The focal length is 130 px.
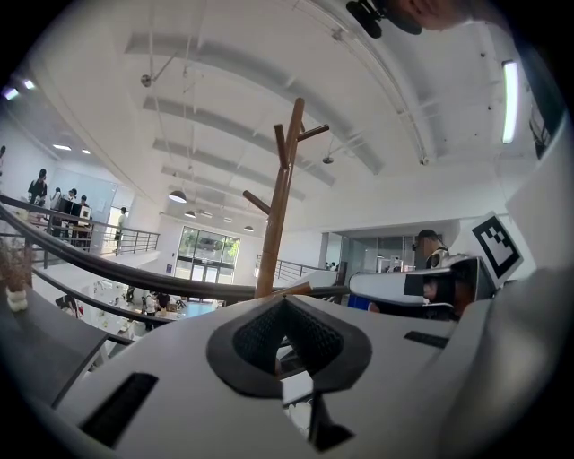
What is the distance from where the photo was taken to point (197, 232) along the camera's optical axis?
594.5cm

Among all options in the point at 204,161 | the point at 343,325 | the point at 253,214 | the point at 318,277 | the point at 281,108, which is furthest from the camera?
the point at 253,214

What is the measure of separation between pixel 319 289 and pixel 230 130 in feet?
11.987

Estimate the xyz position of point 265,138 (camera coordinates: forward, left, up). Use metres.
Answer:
(3.009, 0.503, 2.285)

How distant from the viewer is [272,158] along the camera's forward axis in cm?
362.5

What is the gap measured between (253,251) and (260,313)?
6704 mm

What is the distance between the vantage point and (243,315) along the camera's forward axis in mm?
73

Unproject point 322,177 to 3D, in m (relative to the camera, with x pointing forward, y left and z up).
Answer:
(4.024, -1.139, 1.653)

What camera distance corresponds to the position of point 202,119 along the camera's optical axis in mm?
2321

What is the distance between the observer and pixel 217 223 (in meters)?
6.296

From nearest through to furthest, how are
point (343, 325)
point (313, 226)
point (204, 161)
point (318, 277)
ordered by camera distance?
point (343, 325) < point (318, 277) < point (204, 161) < point (313, 226)

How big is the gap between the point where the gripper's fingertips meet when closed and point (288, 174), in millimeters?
242

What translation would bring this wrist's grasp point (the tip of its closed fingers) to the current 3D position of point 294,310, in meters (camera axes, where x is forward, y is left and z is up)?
(-0.021, 0.002, -0.005)

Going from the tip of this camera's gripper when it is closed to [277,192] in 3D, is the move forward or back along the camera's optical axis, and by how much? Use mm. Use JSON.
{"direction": "forward", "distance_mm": 162}

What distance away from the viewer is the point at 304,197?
541.9 cm

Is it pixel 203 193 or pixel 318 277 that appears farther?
pixel 203 193

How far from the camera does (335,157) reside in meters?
3.137

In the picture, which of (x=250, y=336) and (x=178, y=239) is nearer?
(x=250, y=336)

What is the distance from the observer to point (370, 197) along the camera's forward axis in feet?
11.595

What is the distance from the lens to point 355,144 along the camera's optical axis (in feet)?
8.355

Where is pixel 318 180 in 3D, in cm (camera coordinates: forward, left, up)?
(421.2, -106.6, 159.9)

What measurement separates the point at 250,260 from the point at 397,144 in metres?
6.772

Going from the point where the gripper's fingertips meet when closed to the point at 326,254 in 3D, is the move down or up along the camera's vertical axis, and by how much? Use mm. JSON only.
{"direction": "down", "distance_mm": 868}

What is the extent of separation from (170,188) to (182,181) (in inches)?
35.33

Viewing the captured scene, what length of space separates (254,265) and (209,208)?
11.669 feet

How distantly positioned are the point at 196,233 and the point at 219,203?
186.8 cm

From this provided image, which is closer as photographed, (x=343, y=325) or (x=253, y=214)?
(x=343, y=325)
